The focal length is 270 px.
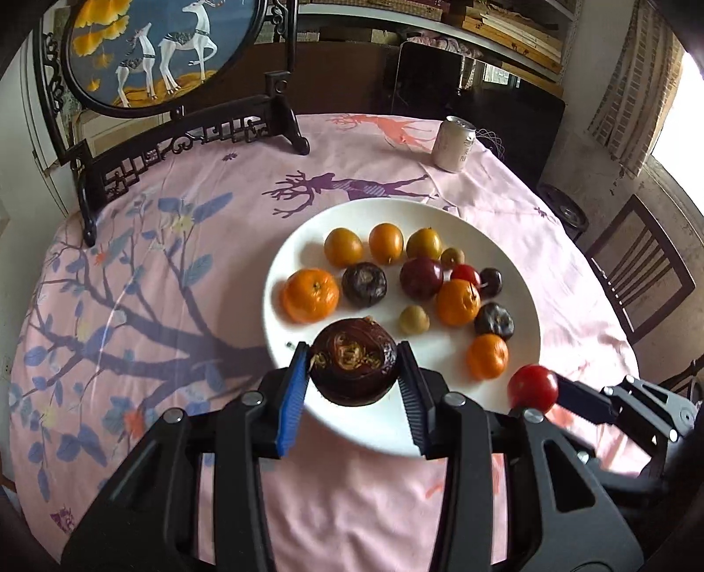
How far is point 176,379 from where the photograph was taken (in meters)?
0.180

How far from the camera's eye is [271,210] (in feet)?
0.988

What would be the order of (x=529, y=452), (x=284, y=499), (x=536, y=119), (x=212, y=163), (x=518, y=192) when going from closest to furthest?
(x=529, y=452), (x=284, y=499), (x=212, y=163), (x=518, y=192), (x=536, y=119)

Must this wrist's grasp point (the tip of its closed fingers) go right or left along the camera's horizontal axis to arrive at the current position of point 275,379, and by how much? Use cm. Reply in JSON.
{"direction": "left", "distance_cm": 2.8}

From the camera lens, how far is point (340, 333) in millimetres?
115

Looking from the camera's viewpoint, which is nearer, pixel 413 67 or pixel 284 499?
pixel 284 499

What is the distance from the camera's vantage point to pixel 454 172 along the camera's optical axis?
0.422m

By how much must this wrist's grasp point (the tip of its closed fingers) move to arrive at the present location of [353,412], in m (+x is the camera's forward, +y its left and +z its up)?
(0.046, -0.001, -0.060)

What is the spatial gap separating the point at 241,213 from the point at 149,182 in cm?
21.5

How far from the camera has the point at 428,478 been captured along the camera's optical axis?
160 mm

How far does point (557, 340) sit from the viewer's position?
239mm

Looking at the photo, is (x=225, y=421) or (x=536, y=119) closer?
(x=225, y=421)

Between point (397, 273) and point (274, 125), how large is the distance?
1.138ft

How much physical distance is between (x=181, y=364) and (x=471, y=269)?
0.912 ft

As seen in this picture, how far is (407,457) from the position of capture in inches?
6.69

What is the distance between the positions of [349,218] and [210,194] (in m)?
0.198

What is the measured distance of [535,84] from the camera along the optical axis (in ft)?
2.782

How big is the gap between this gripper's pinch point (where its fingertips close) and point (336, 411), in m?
0.066

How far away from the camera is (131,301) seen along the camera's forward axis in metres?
0.215

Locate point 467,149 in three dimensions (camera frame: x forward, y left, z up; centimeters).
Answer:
(38.5, -19.1, 21.6)

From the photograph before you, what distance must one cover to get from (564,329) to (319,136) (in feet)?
1.625

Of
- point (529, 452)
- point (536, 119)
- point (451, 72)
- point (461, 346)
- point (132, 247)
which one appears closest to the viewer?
point (529, 452)

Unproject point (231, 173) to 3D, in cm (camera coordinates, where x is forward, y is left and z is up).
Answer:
(35.0, 17.8, 15.6)

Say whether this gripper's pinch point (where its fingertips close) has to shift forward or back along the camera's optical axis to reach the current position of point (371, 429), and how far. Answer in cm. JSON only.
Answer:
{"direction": "forward", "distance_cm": 3.4}

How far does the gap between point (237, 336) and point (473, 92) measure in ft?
8.748

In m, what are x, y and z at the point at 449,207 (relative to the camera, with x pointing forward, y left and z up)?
(0.339, -0.131, 0.097)

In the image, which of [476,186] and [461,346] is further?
[476,186]
